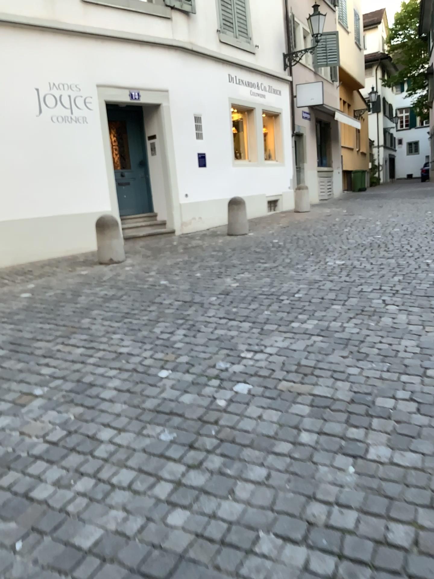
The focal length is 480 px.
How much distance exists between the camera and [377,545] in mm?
1627

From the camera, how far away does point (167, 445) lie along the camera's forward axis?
7.58 feet

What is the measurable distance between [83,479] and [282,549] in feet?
3.03

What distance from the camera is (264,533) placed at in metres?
1.72

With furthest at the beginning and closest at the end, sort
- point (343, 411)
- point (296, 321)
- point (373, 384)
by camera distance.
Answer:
point (296, 321)
point (373, 384)
point (343, 411)

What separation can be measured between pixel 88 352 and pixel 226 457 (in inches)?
66.8

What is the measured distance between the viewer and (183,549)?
1688 mm

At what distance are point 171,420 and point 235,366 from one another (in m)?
0.72

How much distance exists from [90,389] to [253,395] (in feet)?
3.28

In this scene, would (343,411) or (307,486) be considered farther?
(343,411)

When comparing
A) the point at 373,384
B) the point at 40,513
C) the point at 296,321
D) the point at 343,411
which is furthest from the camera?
the point at 296,321

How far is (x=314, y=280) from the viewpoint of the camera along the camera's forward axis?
4.95 m

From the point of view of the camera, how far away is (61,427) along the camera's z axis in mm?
2531

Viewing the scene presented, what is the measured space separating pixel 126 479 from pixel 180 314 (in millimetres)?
2194

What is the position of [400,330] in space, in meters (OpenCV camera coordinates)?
(1.34, 0.34, 3.53)

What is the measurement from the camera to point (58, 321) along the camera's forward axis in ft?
14.1

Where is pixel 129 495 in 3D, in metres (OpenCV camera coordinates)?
(-0.36, 0.87, 1.98)

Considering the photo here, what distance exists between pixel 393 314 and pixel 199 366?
1.70m

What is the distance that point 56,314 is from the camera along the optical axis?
4508 millimetres

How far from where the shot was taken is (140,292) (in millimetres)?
4961

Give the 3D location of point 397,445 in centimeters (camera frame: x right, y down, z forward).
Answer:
(81, 73, 217)

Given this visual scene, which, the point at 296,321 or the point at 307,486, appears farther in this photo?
the point at 296,321
